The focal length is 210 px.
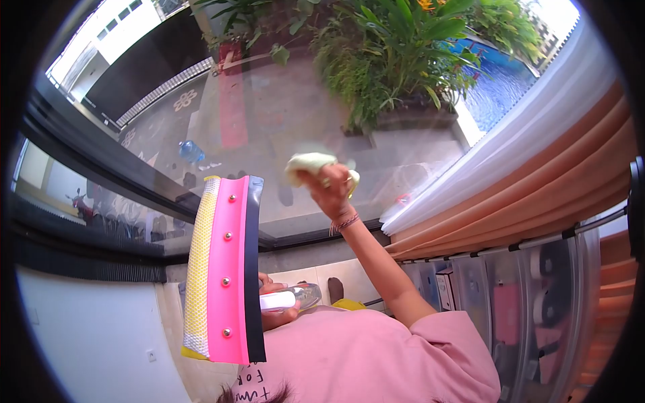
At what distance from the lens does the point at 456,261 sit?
24.32 inches

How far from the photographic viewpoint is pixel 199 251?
0.20 metres

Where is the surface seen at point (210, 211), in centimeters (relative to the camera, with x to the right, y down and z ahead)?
(-14.4, 1.1, 24.0)

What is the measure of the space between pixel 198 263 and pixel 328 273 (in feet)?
3.97

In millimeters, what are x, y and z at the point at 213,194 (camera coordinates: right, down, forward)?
(-148, -10, 256)

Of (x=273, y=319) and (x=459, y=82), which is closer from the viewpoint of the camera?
(x=273, y=319)

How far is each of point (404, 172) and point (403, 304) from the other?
152.4cm

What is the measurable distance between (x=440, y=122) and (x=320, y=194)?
85.63 inches

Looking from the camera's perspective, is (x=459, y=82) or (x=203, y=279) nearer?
(x=203, y=279)

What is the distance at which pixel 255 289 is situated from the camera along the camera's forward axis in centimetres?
20.0

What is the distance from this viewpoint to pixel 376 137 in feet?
6.81

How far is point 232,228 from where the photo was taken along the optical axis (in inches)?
9.56

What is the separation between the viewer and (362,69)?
1865mm

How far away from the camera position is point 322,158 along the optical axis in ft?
1.10

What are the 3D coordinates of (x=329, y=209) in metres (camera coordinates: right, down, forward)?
(0.014, 0.016, 0.393)

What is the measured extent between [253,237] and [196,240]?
0.07 m

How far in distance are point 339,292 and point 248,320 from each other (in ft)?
3.77

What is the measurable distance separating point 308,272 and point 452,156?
197.7cm

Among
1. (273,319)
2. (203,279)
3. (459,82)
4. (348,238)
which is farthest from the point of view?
(459,82)

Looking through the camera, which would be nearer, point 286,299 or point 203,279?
point 203,279

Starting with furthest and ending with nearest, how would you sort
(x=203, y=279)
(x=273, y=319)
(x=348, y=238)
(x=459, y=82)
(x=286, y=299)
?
(x=459, y=82), (x=348, y=238), (x=273, y=319), (x=286, y=299), (x=203, y=279)

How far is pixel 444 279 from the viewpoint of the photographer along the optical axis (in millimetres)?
698

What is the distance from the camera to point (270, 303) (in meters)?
0.25
